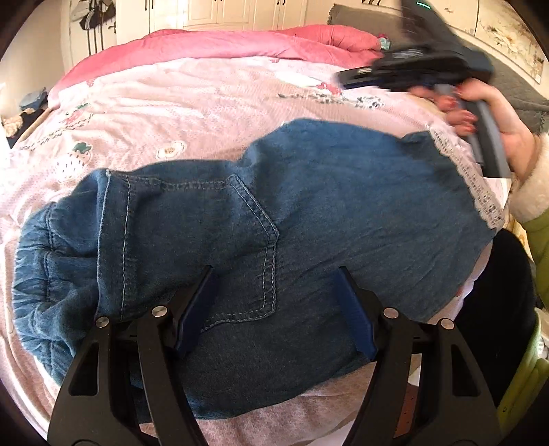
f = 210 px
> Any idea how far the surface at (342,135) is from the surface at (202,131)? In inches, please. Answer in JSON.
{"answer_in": 6.3}
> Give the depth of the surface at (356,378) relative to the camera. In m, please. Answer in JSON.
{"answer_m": 0.095}
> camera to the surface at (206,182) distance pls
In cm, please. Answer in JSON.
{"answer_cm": 12.5}
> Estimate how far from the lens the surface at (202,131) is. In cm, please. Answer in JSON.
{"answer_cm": 22.9}
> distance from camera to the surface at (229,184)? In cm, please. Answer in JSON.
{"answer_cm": 12.8}
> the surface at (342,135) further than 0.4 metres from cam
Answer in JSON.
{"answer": false}
